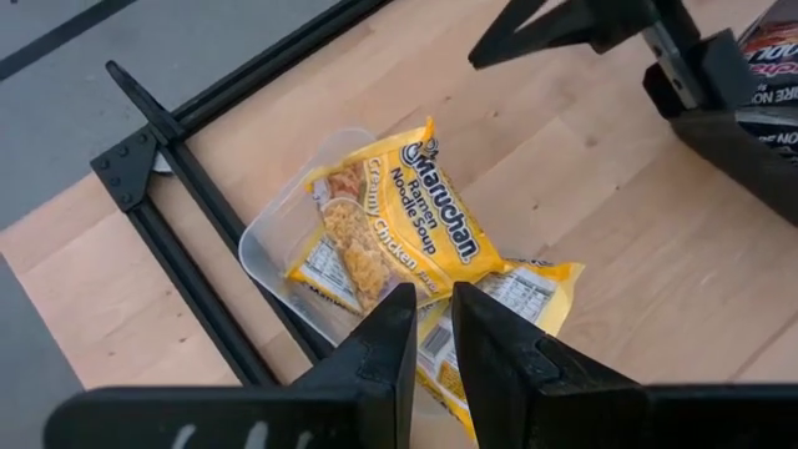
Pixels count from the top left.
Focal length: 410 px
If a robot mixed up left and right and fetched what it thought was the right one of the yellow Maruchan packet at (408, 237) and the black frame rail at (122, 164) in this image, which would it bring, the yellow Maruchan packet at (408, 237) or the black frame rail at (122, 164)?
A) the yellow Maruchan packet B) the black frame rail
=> B)
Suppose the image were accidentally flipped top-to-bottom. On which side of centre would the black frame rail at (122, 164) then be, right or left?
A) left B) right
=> A)
